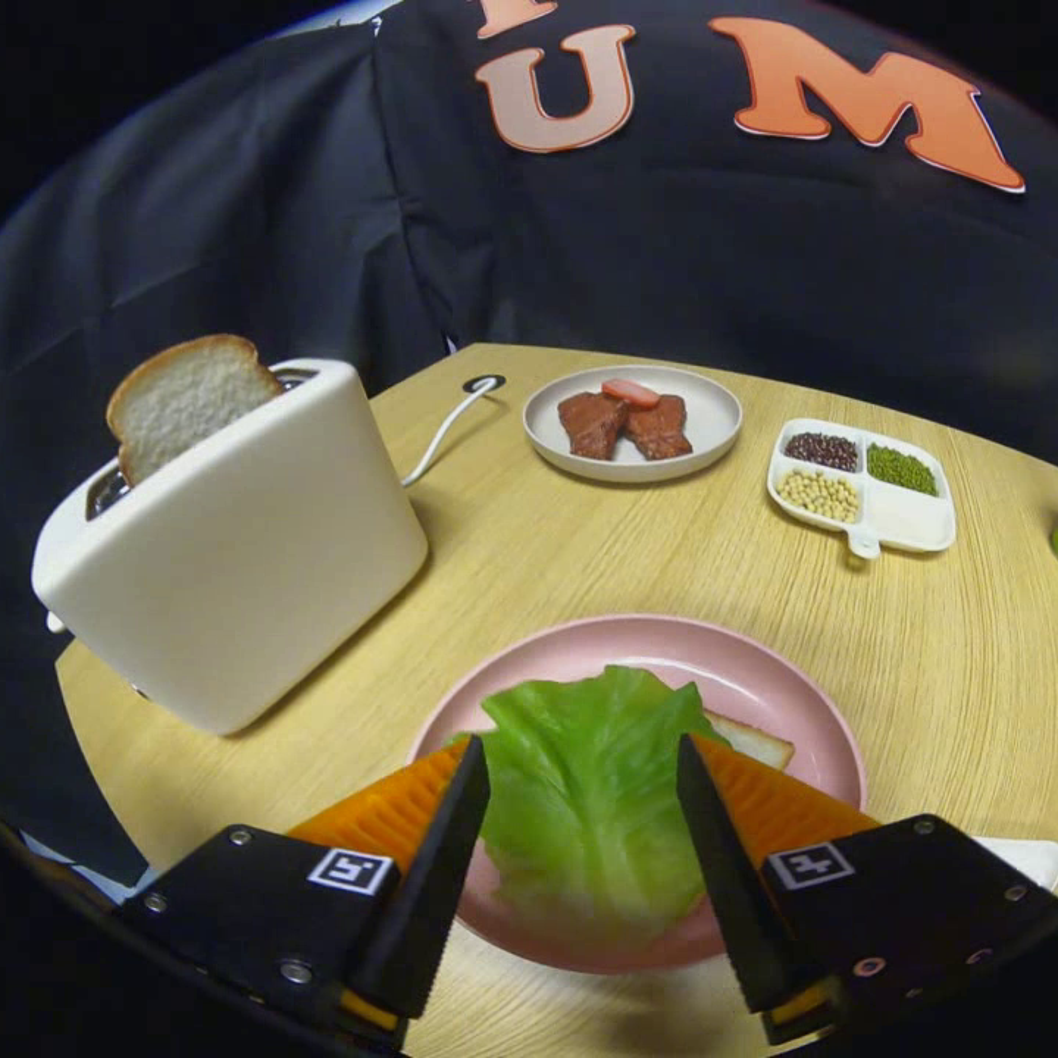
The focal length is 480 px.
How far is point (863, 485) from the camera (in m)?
0.34
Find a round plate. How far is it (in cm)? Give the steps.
Position in the image: (710, 428)
Endpoints: (525, 423), (739, 423)
Span in the image = 739 - 525 = 214 px
Actual span: about 20.8 cm
Distance from the camera = focal length * actual span / span in the image = 480 * 20.8 / 214 = 46.7 cm
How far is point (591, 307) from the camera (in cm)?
75.4
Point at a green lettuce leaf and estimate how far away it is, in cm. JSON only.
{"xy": [587, 828], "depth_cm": 13.7}
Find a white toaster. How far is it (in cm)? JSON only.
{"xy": [213, 570], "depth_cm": 18.0}
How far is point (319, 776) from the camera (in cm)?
21.0
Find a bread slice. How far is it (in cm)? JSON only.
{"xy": [200, 384], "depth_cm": 16.7}
